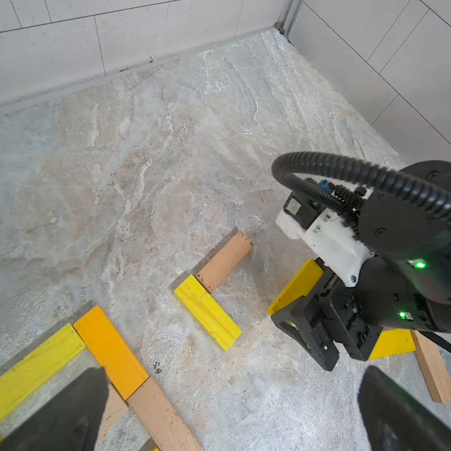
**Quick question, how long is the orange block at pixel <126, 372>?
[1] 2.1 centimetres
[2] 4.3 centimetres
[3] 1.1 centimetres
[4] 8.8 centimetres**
4

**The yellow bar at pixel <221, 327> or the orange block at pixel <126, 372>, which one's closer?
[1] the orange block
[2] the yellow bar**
1

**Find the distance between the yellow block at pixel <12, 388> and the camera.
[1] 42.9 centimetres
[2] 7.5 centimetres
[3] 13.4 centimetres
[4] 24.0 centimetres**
4

